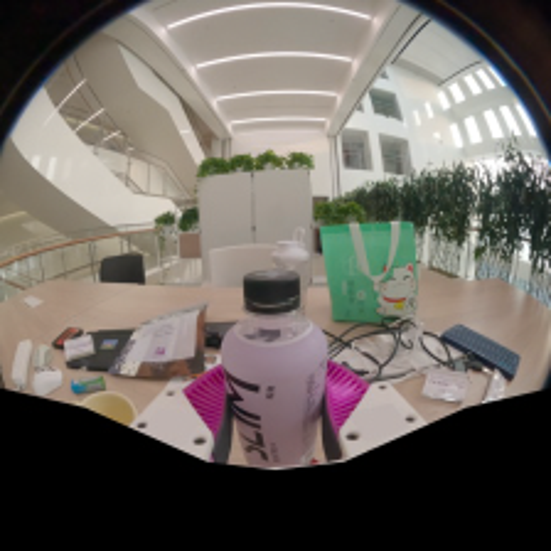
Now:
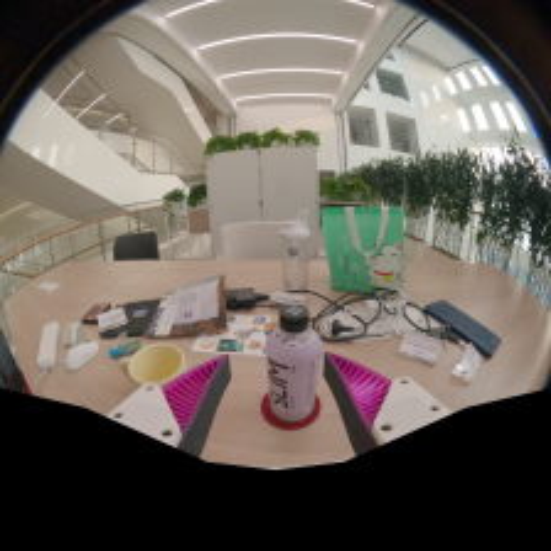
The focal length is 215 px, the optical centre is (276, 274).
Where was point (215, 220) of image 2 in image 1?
[205, 245]
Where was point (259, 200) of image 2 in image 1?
[252, 225]
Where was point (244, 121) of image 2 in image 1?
[239, 146]
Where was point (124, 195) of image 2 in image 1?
[116, 216]
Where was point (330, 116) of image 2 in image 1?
[324, 141]
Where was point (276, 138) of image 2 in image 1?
[270, 161]
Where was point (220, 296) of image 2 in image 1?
[198, 331]
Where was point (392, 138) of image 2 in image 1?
[385, 161]
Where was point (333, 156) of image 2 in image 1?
[326, 181]
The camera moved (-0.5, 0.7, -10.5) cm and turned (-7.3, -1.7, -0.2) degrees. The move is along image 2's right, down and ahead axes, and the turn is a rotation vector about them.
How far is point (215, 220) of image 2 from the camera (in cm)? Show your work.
Same point in image 1: (205, 245)
Lens distortion: small
Without the rotation = (205, 245) rotated by (7.3, 1.7, 0.2) degrees = (210, 217)
Shift in x = 210 − 215 = -5 px, too small to triangulate
Depth by eye ≈ 299.5 cm
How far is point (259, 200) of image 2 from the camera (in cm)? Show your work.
Same point in image 1: (252, 225)
Lens distortion: small
Without the rotation = (252, 225) rotated by (7.3, 1.7, 0.2) degrees = (258, 195)
Shift in y = 195 − 200 = -5 px, too small to triangulate
Depth by eye ≈ 286.7 cm
